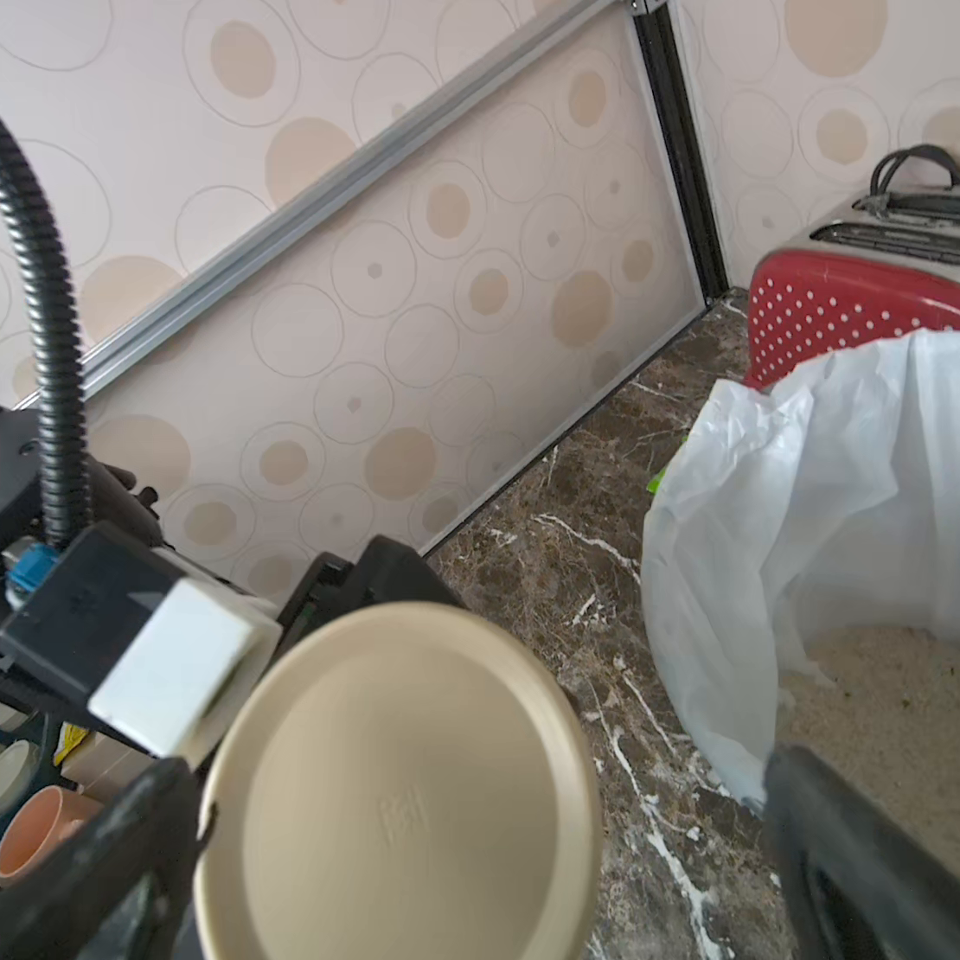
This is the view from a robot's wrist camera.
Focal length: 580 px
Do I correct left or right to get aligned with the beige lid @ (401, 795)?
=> Left.
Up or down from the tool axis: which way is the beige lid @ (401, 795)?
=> Down.
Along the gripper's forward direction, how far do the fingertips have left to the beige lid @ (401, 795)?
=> 14 millimeters.
